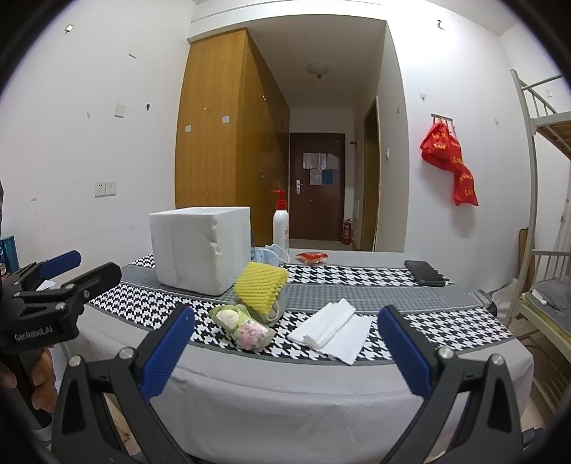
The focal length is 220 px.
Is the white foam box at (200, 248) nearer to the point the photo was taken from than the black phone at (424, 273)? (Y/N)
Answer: Y
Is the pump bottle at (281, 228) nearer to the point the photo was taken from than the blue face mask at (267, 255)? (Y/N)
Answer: N
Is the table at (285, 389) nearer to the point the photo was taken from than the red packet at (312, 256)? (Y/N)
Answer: Y
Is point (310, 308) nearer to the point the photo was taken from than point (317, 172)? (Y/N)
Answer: Y
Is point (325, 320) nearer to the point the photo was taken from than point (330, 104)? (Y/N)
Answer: Y
